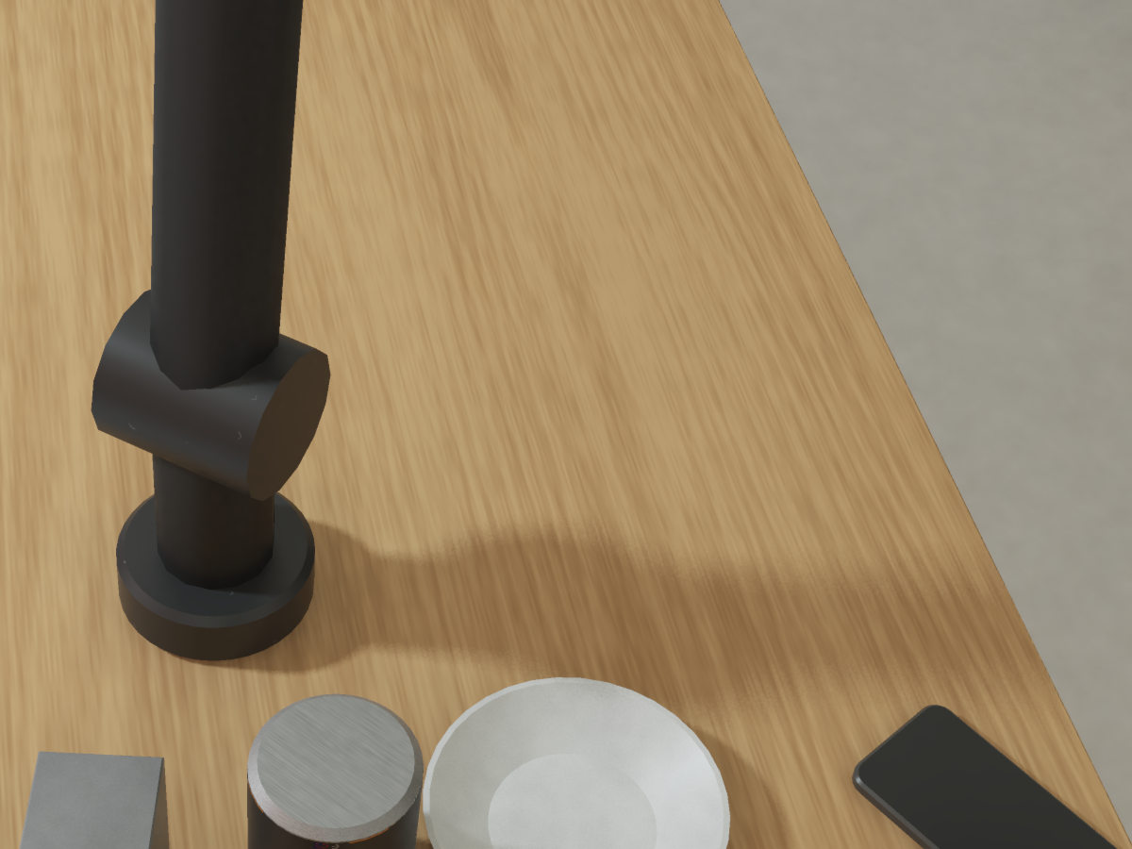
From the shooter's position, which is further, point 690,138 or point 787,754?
point 690,138

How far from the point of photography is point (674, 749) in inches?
38.28

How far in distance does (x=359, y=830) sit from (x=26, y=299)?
0.477 metres

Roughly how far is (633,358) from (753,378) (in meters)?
0.072

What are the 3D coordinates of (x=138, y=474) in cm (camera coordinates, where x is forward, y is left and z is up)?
(107.7, 23.2, -2.7)

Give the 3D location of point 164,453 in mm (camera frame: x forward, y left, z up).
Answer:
(910, 184, -13)

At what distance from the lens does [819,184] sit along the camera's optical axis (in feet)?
9.227

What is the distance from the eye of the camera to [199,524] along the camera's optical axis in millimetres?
950

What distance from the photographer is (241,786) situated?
3.118 ft

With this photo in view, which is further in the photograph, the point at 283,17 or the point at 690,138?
the point at 690,138

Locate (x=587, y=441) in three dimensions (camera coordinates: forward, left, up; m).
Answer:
(1.132, -0.012, -0.009)

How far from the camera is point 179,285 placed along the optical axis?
85.1 centimetres

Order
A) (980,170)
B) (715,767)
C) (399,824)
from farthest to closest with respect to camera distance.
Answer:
(980,170) → (715,767) → (399,824)

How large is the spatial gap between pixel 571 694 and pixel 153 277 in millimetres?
294

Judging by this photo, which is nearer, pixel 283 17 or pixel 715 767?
pixel 283 17

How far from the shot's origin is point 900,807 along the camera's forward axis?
3.198 feet

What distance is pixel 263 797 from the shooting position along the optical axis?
0.822 m

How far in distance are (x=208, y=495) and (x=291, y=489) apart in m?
0.149

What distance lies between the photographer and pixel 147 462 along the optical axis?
1084mm

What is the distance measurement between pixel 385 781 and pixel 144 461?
32.2 cm

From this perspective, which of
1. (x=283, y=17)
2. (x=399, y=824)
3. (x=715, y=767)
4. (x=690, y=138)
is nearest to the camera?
(x=283, y=17)

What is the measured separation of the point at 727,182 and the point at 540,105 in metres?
0.140

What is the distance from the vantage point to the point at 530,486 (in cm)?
110.3
